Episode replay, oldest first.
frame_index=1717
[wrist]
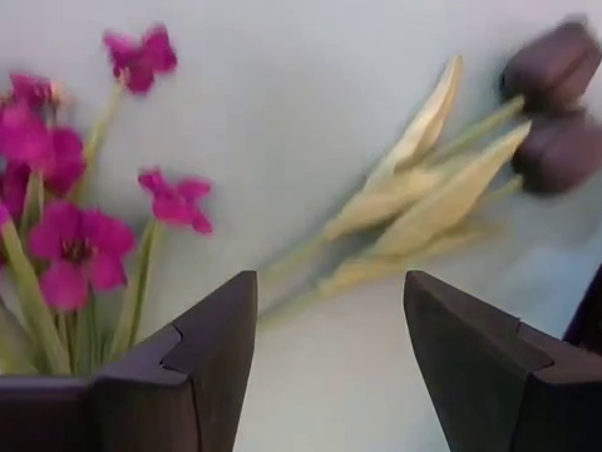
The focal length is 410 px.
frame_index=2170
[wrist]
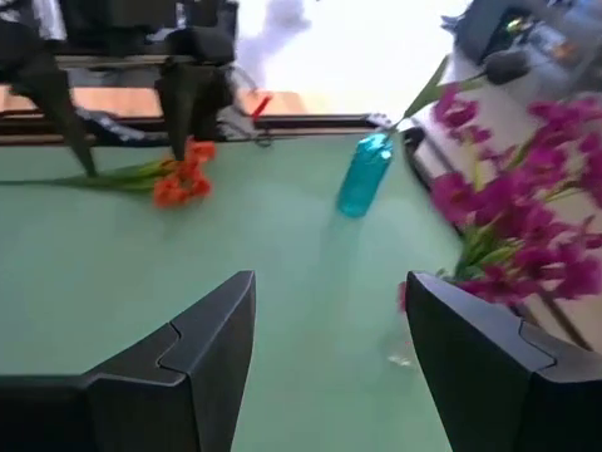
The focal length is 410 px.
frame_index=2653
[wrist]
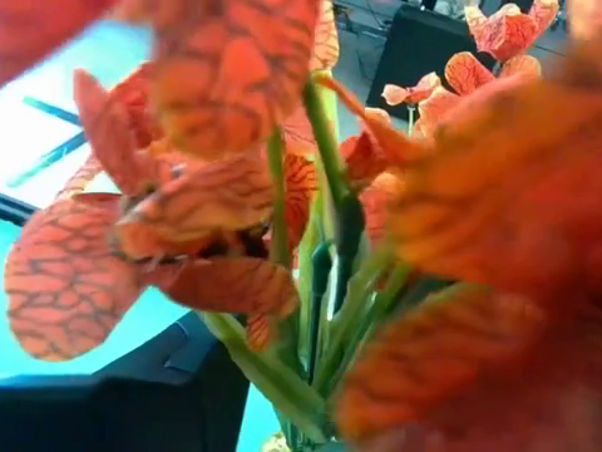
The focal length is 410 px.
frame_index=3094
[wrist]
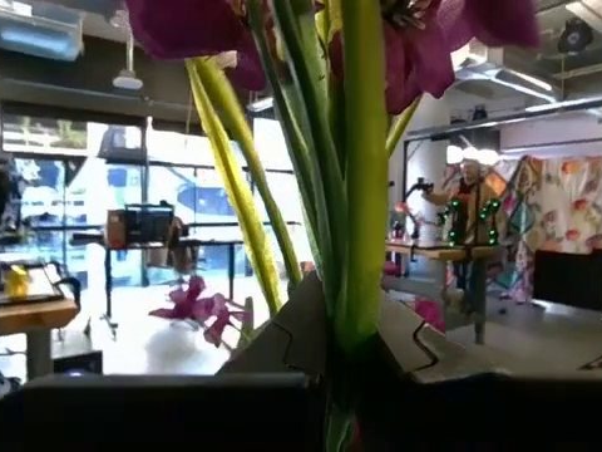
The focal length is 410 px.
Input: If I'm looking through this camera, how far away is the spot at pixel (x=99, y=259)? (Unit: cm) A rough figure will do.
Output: 400
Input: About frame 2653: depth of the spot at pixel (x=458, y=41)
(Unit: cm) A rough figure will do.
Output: 214
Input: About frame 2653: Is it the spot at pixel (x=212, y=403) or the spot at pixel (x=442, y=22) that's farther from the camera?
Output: spot at pixel (x=442, y=22)
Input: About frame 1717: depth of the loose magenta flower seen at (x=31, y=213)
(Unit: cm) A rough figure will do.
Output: 15
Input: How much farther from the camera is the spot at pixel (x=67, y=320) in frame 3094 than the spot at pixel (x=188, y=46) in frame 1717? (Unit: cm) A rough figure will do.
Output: 122
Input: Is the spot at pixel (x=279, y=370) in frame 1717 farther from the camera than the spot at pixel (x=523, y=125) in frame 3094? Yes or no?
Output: no
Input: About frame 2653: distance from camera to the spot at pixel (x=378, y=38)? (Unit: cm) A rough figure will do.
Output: 261
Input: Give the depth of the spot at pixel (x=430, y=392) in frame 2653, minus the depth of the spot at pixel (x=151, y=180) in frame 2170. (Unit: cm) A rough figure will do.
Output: -52
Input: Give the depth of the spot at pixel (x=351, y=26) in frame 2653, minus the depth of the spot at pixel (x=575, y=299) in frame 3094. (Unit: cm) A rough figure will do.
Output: -164
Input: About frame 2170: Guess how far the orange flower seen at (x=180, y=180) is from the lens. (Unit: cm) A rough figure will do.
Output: 58
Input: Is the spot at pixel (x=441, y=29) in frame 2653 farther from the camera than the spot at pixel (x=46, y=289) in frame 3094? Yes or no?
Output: yes
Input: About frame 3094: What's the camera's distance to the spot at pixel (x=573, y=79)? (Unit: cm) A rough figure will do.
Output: 484
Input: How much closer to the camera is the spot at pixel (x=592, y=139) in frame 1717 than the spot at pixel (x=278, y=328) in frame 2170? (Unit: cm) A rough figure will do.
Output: 31
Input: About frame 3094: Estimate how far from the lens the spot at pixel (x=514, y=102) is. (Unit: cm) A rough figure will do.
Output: 511
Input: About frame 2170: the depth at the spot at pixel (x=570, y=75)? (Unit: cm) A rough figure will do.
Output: 292
